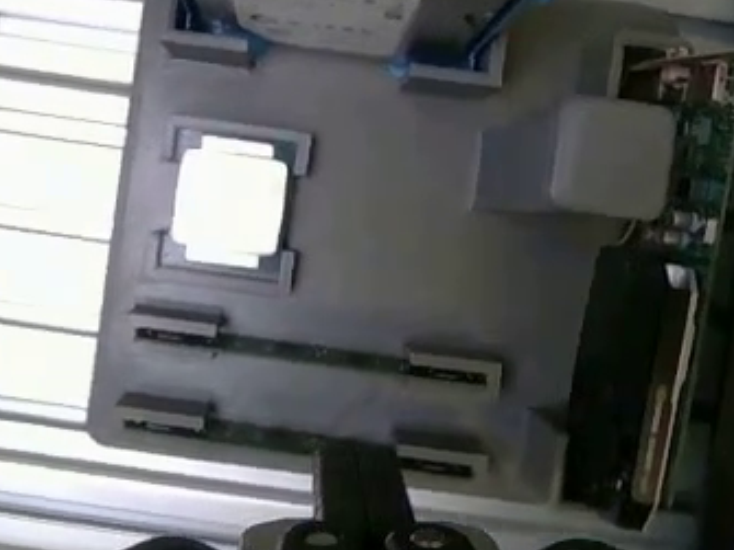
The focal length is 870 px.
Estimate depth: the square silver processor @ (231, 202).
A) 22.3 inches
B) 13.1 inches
B
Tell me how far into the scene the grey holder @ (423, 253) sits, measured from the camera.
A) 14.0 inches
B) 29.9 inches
A
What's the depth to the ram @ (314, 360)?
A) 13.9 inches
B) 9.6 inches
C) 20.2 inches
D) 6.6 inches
A
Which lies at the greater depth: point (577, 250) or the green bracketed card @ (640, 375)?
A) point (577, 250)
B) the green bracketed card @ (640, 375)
A
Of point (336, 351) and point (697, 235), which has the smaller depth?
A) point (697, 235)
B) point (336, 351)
A
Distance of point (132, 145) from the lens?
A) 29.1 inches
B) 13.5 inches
B
